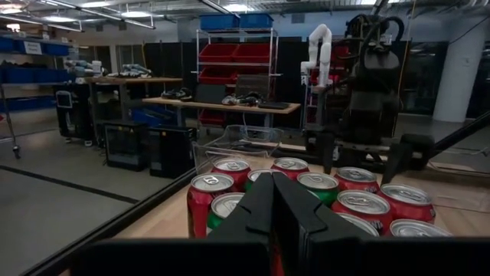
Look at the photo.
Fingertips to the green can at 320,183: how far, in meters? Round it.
Roughly 0.23 m

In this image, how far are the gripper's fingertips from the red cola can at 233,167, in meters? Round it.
Roughly 0.26 m

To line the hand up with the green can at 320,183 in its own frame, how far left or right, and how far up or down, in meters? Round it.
Right 0.08 m, down 0.11 m

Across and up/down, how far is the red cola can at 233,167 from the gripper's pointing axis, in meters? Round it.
Left 0.03 m, down 0.11 m

